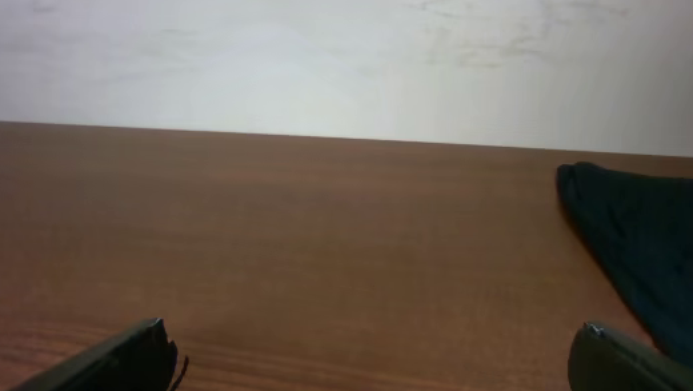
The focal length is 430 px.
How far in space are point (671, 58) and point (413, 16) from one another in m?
0.319

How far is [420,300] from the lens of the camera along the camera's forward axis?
1.143 feet

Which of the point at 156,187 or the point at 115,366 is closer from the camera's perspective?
the point at 115,366

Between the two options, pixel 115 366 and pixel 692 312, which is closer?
pixel 115 366

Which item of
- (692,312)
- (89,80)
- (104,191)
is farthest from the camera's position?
(89,80)

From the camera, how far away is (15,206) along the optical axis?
0.496m

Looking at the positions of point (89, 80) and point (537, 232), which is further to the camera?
point (89, 80)

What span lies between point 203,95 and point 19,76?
11.56 inches

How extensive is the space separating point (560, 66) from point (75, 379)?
1.936ft

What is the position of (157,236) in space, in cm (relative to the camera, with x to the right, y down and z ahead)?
(-18.6, 4.1, 43.9)

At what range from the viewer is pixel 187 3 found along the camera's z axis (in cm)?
58.2

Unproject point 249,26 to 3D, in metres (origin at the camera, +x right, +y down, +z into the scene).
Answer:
(-0.129, -0.228, 0.582)

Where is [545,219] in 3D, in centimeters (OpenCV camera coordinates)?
(20.9, 2.5, 44.2)

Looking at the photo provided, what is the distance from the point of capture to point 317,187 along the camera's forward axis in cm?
51.6

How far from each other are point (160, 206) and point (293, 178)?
0.152 metres

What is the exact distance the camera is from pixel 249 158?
591mm

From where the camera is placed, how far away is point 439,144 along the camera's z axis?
2.004ft

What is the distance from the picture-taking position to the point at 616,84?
52.7 centimetres

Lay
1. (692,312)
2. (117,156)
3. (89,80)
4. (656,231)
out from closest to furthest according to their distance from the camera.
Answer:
(692,312) < (656,231) < (117,156) < (89,80)

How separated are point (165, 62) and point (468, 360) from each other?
1.856 ft

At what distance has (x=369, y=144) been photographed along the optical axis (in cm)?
61.7

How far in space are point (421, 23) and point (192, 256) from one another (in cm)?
38.6

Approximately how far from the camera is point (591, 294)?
0.346m
